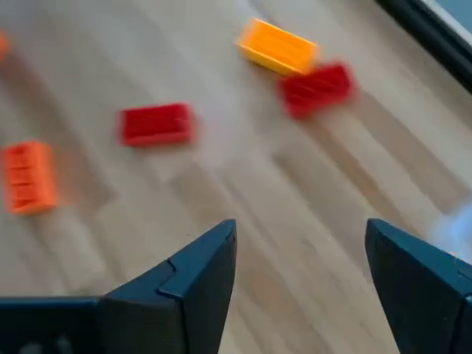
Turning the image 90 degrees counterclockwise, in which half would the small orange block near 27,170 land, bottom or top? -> bottom
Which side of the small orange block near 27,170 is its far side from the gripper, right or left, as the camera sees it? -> left
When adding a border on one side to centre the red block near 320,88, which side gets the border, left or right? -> right
